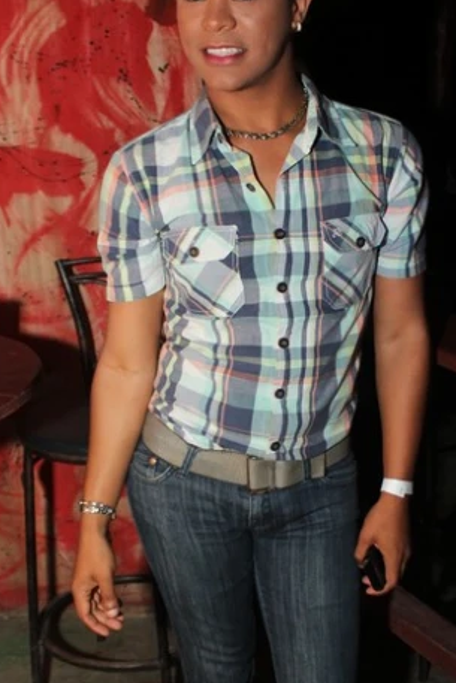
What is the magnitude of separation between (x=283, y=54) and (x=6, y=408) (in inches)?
34.9

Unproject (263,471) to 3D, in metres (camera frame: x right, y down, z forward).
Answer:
(0.06, 0.23, 1.63)

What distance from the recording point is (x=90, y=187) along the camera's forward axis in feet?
9.32

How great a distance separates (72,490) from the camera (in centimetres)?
308

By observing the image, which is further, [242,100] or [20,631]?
[20,631]

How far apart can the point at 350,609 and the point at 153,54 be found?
1.70m

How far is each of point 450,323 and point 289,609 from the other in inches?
42.8

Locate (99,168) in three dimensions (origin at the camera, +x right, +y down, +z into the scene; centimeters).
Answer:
(-38, -51, 283)

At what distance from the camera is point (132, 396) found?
5.55 feet

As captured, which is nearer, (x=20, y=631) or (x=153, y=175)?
(x=153, y=175)

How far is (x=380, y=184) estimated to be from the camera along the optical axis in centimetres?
164

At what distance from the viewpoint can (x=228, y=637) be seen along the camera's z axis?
1770 millimetres

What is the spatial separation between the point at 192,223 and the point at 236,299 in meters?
0.14

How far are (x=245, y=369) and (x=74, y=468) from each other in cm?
159

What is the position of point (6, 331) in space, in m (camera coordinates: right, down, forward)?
(-0.69, -0.03, 2.98)

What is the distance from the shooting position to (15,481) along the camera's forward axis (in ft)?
10.0

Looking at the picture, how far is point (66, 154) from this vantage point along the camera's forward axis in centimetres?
281

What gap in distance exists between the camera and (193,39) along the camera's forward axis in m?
1.53

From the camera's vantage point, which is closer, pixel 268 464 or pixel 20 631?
pixel 268 464

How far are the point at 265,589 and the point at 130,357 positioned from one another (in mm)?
517

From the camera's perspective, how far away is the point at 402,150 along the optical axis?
1.67 meters
